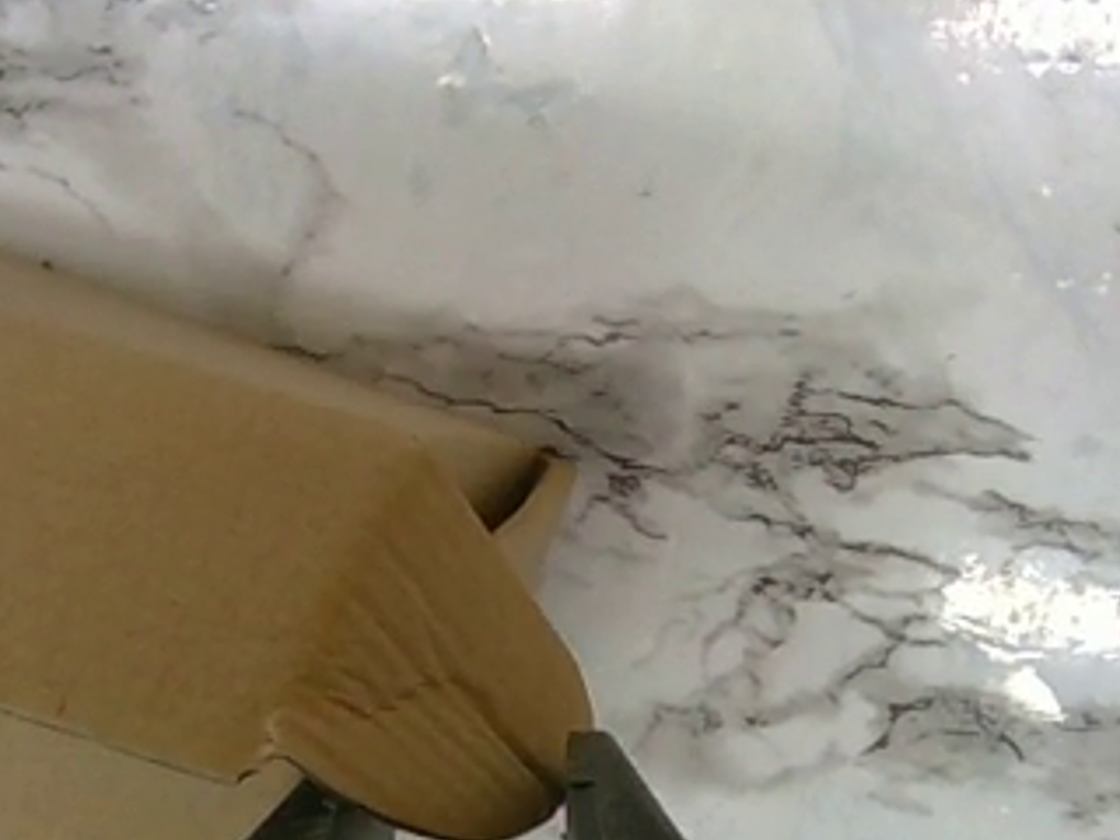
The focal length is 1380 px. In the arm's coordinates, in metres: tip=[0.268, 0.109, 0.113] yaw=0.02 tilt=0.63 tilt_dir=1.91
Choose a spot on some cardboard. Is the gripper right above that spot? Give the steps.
Cardboard: at (61, 565)
Where the gripper would land: (489, 745)
Gap right in the picture ≈ -0.044 m
Gap up in the picture ≈ 0.022 m
Picture right, in the arm's axes = (cos(yaw), sin(yaw)) = (cos(0.02), sin(0.02)) = (1.000, 0.020)
Picture up, in the arm's axes = (-sin(yaw), cos(yaw)) = (-0.020, 1.000)
Move = gap right × picture right + gap up × picture up = -0.044 × (1.000, 0.020) + 0.022 × (-0.020, 1.000) = (-0.044, 0.021) m
New position = tip + move = (0.268, 0.109) + (-0.044, 0.021) = (0.224, 0.130) m
Length of the move = √((-0.044)² + 0.021²) = 0.049 m
Lined up (within 0.02 m)? 0.049 ≥ 0.02, so no
